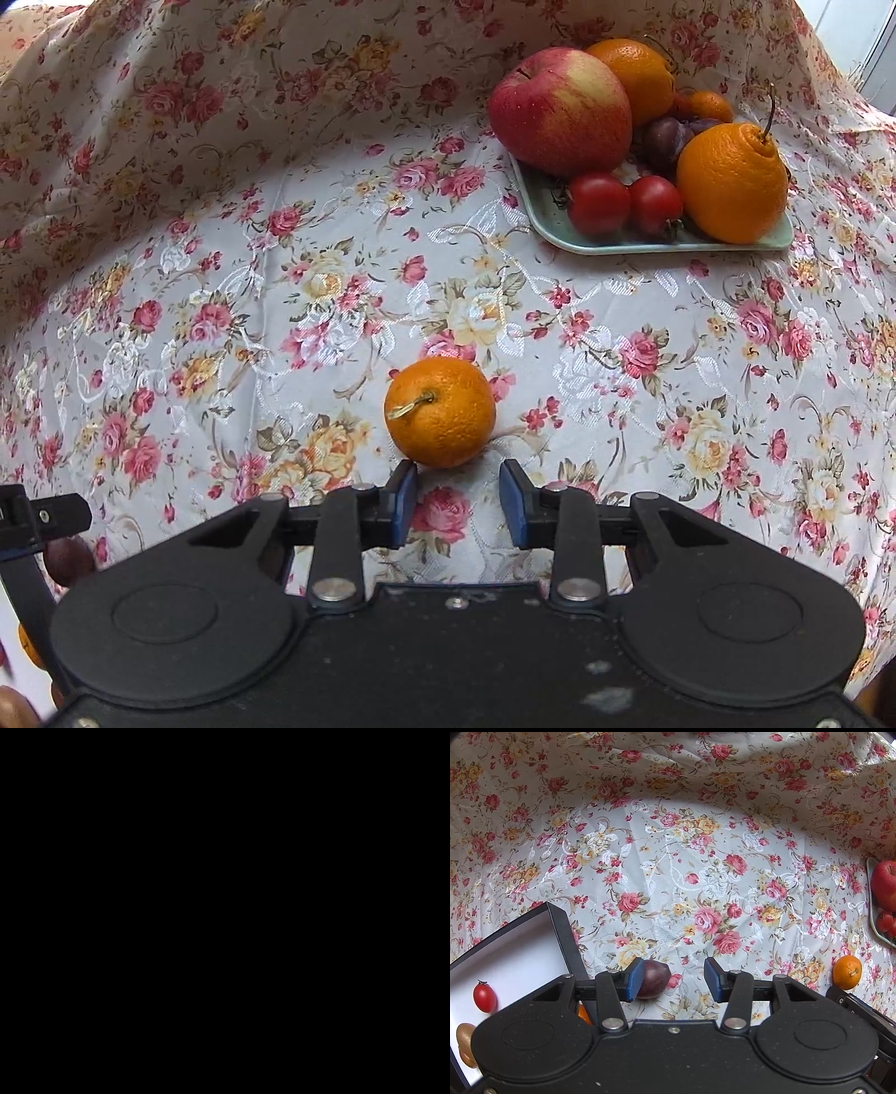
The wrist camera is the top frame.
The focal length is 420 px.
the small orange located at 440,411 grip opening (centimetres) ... 3.6
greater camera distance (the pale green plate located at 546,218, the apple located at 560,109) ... pale green plate
